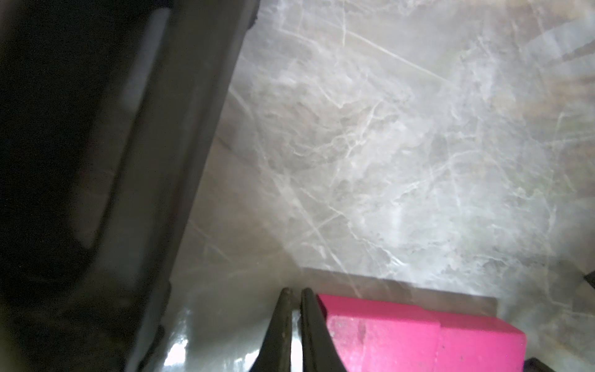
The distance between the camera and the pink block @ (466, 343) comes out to 10.4cm.
